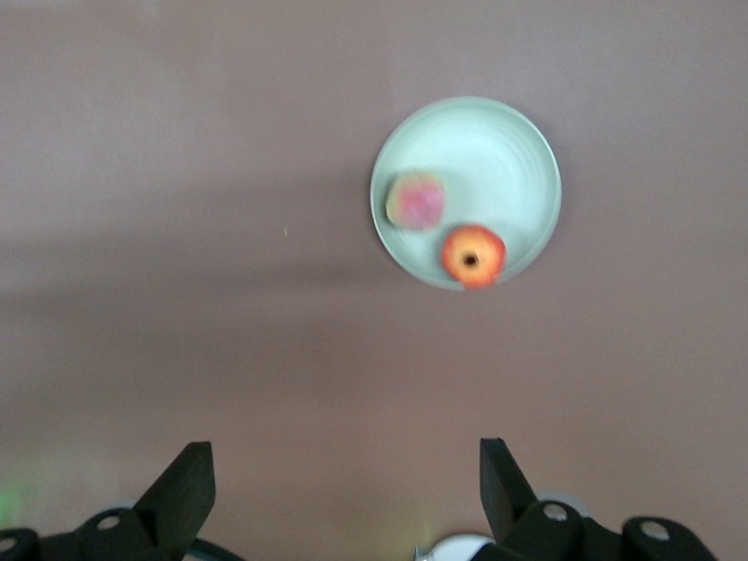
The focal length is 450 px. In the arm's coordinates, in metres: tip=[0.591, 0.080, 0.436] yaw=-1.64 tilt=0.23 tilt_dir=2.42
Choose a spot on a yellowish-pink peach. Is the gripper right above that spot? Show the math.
Yellowish-pink peach: pixel (416, 201)
Spot straight below the gripper: (413, 229)
Offset right in the image ≈ 0.004 m
Offset up in the image ≈ 0.036 m
Image right, in the arm's axes = (cos(yaw), sin(yaw)) = (cos(-1.64), sin(-1.64)) = (-0.069, -0.998)
Image up, in the arm's axes = (-sin(yaw), cos(yaw)) = (0.998, -0.069)
Move = offset right · image right + offset up · image up = 0.004 · (-0.069, -0.998) + 0.036 · (0.998, -0.069) = (0.036, -0.006) m
New position = tip + move = (0.591, 0.080) + (0.036, -0.006) = (0.627, 0.074) m
Length of the move = √(0.036² + (-0.006)²) = 0.036 m
Lined up (within 0.02 m)? 0.036 ≥ 0.02, so no
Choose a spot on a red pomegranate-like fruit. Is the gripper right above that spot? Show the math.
Red pomegranate-like fruit: pixel (472, 255)
Spot straight below the gripper: (413, 229)
Offset right in the image ≈ 0.074 m
Offset up in the image ≈ -0.028 m
Image right, in the arm's axes = (cos(yaw), sin(yaw)) = (cos(-1.64), sin(-1.64)) = (-0.069, -0.998)
Image up, in the arm's axes = (-sin(yaw), cos(yaw)) = (0.998, -0.069)
Move = offset right · image right + offset up · image up = 0.074 · (-0.069, -0.998) + (-0.028) · (0.998, -0.069) = (-0.033, -0.072) m
New position = tip + move = (0.591, 0.080) + (-0.033, -0.072) = (0.558, 0.008) m
Length of the move = √((-0.033)² + (-0.072)²) = 0.079 m
Lined up (within 0.02 m)? 0.079 ≥ 0.02, so no
